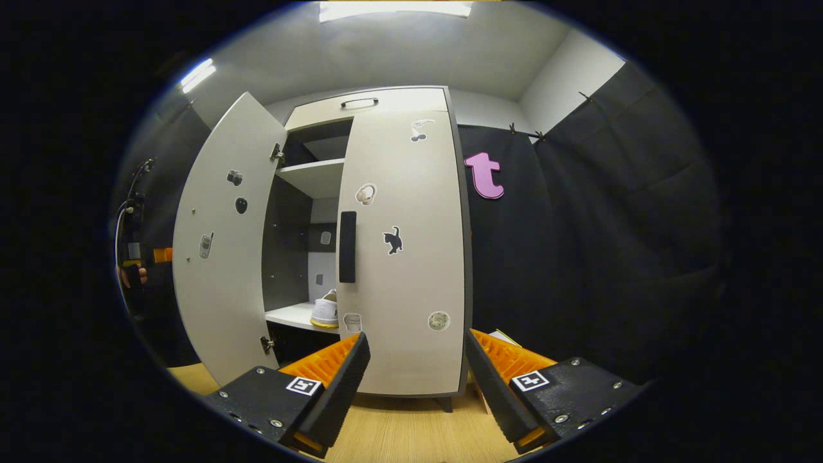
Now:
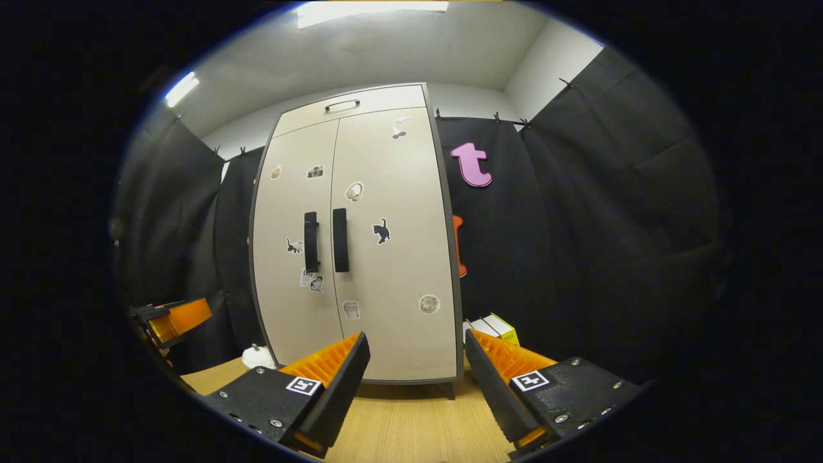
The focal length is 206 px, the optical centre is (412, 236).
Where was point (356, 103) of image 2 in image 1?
[374, 101]
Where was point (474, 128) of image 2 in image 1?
[489, 138]
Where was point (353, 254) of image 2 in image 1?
[361, 263]
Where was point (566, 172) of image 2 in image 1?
[579, 188]
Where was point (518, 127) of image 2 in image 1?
[533, 140]
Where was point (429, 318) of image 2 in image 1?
[437, 335]
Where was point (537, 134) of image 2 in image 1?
[552, 147]
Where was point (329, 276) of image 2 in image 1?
[332, 286]
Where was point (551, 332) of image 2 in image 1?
[552, 349]
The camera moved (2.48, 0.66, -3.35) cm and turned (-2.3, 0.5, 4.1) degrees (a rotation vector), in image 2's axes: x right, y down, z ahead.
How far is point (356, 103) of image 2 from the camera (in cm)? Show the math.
In image 1: (374, 101)
Lens distortion: too large to triangulate
Depth by eye ≈ 49.7 cm
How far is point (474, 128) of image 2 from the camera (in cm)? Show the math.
In image 1: (489, 138)
Lens distortion: too large to triangulate
Depth by eye ≈ 101.7 cm
